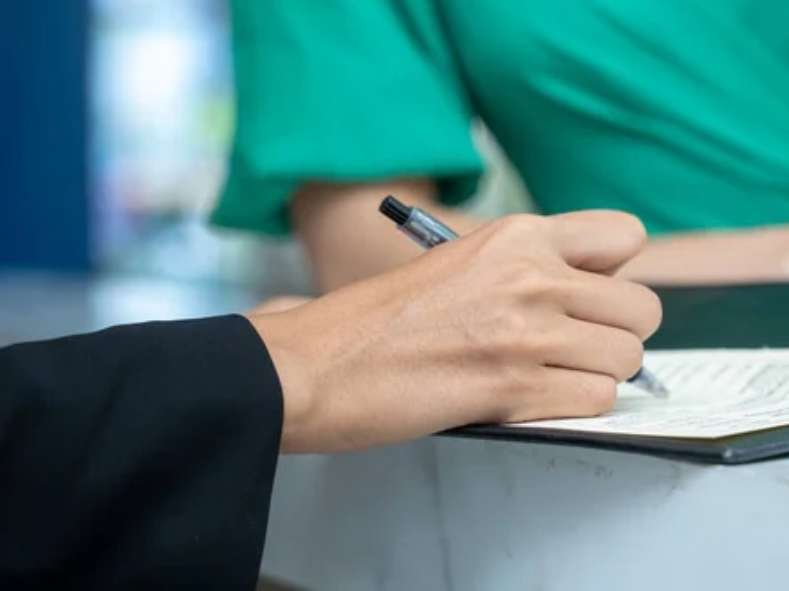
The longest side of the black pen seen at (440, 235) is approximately 147mm.
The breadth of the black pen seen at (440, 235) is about 10mm.
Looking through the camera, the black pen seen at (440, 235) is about 981mm away.
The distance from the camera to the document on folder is 949mm.
